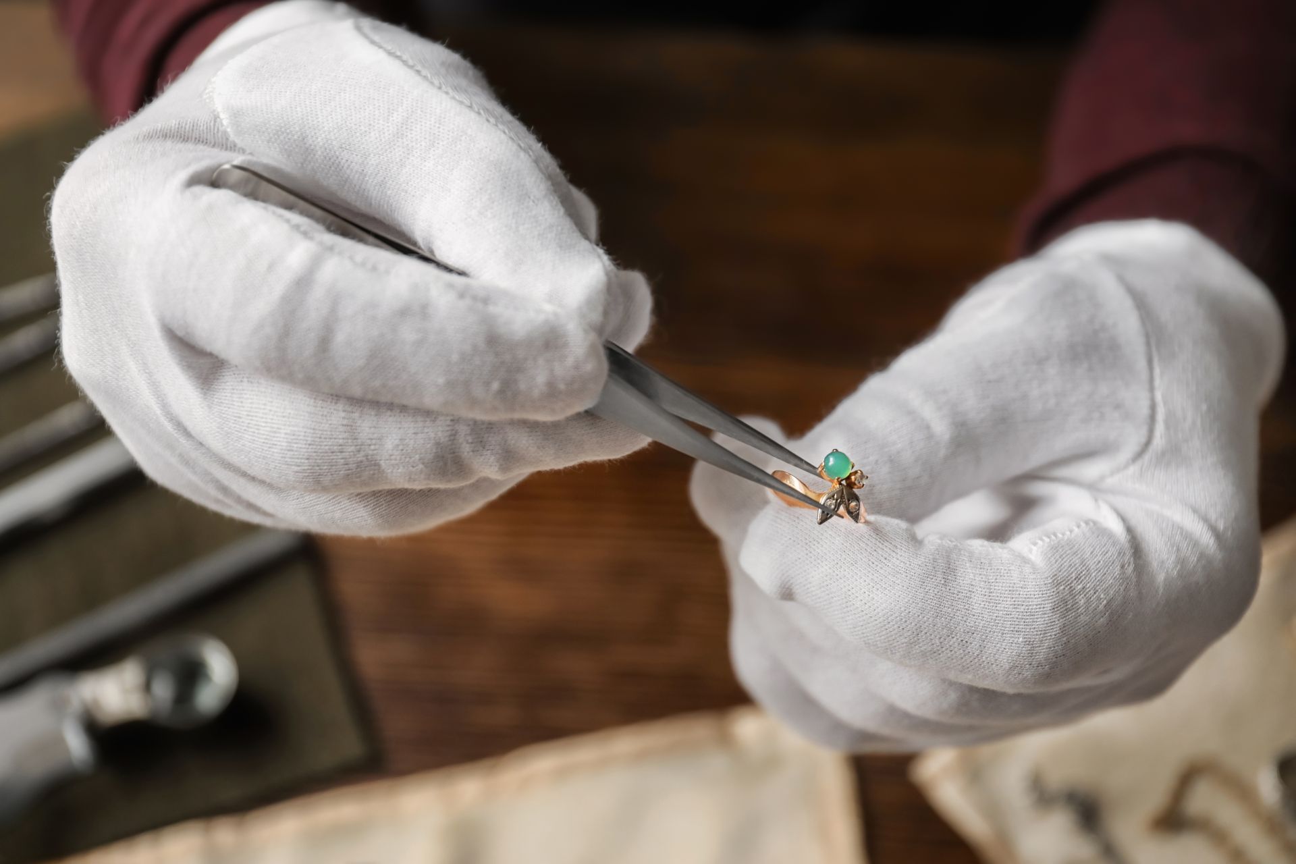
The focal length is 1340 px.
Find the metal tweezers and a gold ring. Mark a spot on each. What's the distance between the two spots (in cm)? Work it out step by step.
Metal tweezers: pixel (626, 374), depth ≈ 23.3 cm
Gold ring: pixel (833, 495), depth ≈ 25.1 cm
Offset in the image plane ≈ 4.4 cm
Depth offset = 25.1 - 23.3 = 1.8 cm
Total distance = sqrt(offset in the image plane^2 + depth offset^2) = sqrt(4.4^2 + 1.8^2) = 4.8 cm
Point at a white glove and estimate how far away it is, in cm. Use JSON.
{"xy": [1019, 501], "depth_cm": 29.8}
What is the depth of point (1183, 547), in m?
0.277
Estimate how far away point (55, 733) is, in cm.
37.2
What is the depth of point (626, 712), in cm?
38.4
